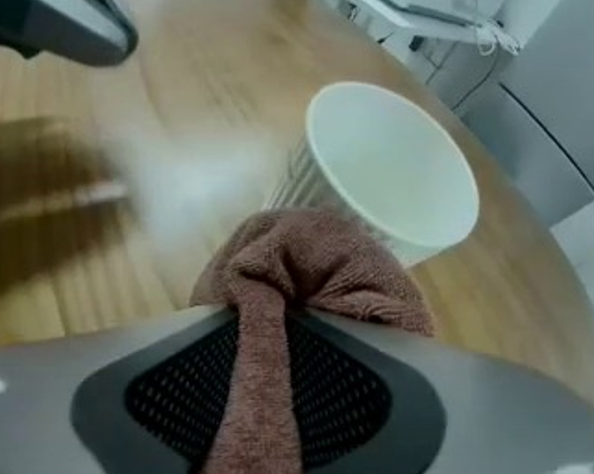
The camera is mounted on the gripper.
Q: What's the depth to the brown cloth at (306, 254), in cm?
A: It's roughly 11.5 centimetres from the lens.
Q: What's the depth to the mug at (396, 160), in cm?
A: It's roughly 14.8 centimetres from the lens.
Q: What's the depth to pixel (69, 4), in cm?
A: It's roughly 6.5 centimetres from the lens.
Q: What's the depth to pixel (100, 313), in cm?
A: It's roughly 13.1 centimetres from the lens.
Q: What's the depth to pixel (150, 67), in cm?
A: It's roughly 20.7 centimetres from the lens.
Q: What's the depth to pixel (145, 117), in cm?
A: It's roughly 18.5 centimetres from the lens.
